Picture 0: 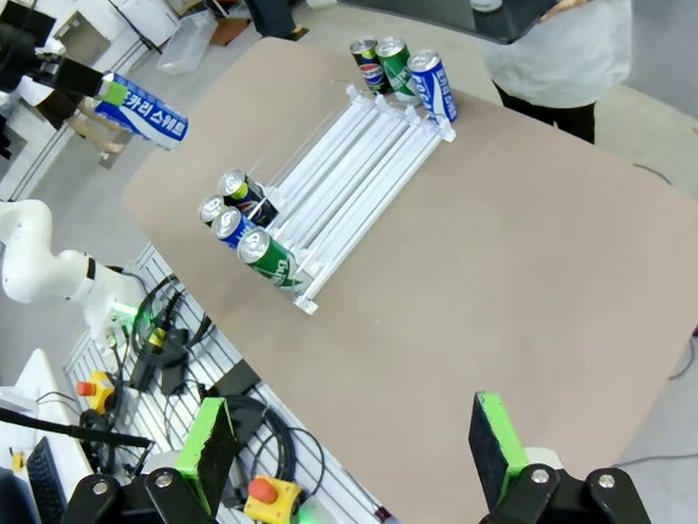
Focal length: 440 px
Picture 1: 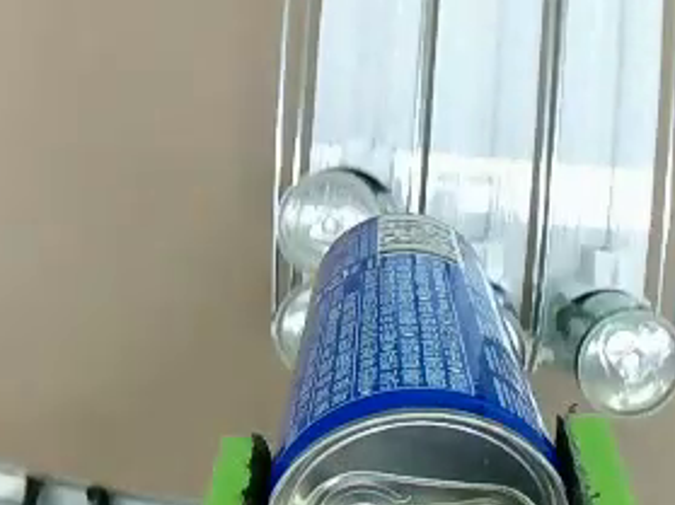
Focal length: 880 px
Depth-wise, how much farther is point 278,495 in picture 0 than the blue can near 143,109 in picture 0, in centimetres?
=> 19.8 centimeters
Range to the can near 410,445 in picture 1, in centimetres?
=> 12.5 centimeters
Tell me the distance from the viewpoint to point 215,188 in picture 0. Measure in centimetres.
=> 89.8 centimeters
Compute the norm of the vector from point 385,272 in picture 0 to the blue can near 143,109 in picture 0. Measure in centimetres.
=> 40.2 centimeters
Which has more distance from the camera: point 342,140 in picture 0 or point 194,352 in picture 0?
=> point 194,352 in picture 0
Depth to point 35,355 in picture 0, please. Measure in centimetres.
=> 110.0 centimeters
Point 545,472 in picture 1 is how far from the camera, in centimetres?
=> 12.1 centimeters
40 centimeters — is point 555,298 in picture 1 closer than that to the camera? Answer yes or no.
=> no
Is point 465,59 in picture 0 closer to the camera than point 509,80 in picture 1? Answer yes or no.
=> no
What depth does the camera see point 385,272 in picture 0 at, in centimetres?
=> 65.2 centimeters
